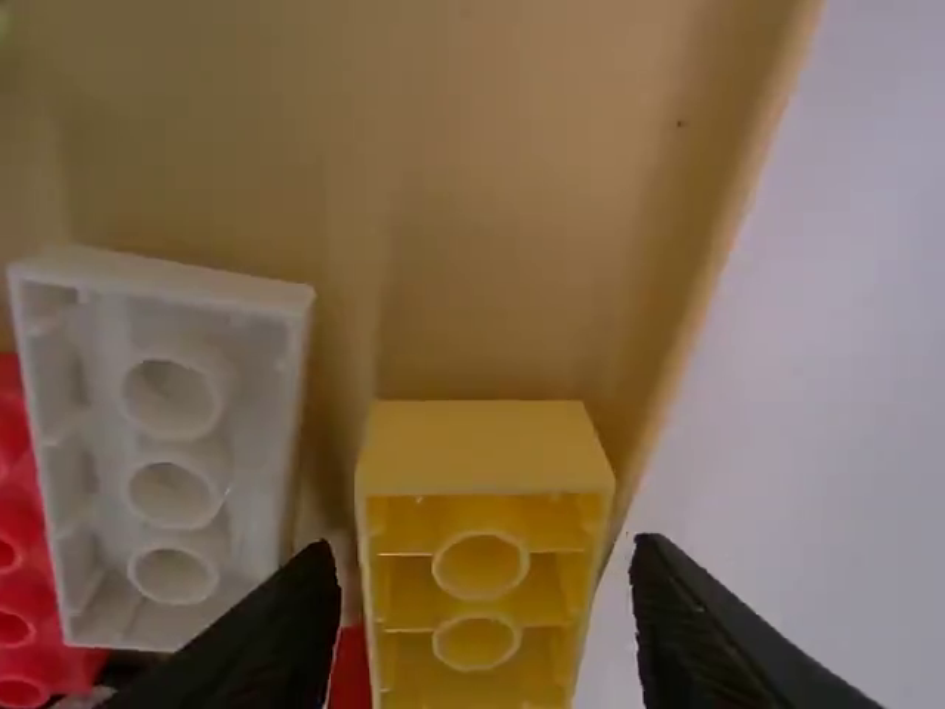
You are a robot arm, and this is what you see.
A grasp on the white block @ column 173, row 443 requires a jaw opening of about three centimetres.
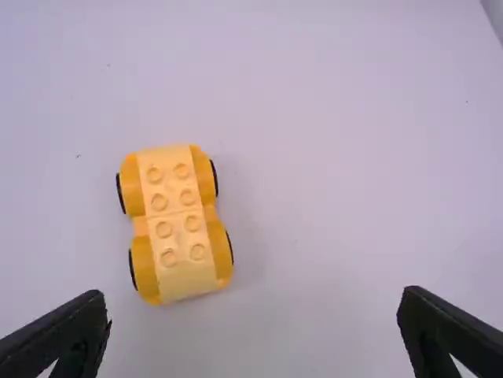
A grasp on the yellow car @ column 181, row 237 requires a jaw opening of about five centimetres.
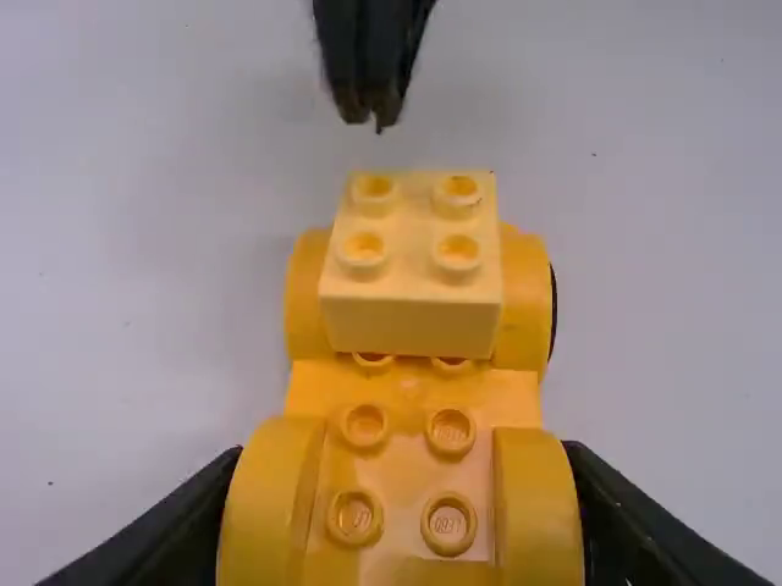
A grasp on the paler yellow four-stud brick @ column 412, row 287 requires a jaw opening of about three centimetres.
